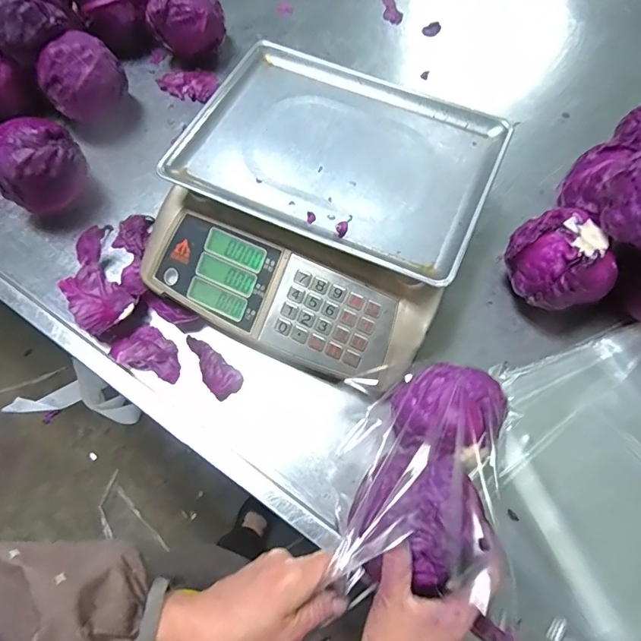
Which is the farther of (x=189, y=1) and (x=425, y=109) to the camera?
(x=189, y=1)

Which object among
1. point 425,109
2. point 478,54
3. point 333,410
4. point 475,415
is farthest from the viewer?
point 478,54

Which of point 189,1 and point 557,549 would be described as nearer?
point 557,549

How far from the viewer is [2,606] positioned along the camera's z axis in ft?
0.815

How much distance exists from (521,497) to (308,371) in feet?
0.842

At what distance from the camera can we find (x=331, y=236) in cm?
45.4

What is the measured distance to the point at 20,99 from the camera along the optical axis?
24.54 inches

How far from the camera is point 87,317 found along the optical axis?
528mm

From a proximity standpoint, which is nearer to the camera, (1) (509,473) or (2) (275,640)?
(2) (275,640)

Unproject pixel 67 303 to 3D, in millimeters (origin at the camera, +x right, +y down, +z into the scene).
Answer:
(-312, -21, 534)

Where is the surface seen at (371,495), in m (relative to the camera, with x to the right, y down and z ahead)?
(0.040, 0.140, 0.346)

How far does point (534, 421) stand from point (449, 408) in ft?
0.492

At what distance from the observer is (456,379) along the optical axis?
39.6 cm

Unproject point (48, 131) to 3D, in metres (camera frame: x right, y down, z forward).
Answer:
(-0.330, -0.229, 0.523)

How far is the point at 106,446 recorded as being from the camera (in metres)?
1.239

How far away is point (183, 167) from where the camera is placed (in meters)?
0.483

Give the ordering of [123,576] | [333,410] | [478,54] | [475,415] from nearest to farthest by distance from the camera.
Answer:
[123,576] < [475,415] < [333,410] < [478,54]

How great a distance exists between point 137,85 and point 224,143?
32.0cm

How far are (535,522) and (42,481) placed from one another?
130.1cm

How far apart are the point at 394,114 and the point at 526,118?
27.1cm

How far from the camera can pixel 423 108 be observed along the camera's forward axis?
0.518m

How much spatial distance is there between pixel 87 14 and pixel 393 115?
513 mm

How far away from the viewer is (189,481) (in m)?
1.207
